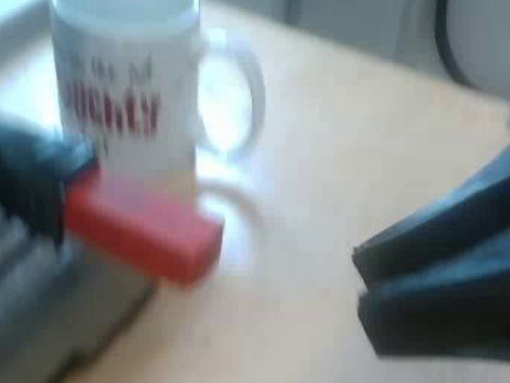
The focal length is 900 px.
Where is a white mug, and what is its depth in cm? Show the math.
Pixel: (129, 42)
Opposite edges: (56, 76), (254, 56)
Size in the image = sqrt((254 - 56)^2 + (76 - 56)^2) = 199 px
Actual size ≈ 11.0 cm
Depth = focal length * actual size / size in the image = 900 * 11.0 / 199 = 49.7 cm
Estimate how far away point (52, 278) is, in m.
0.39
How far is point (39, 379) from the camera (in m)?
0.39
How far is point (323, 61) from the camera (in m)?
0.67
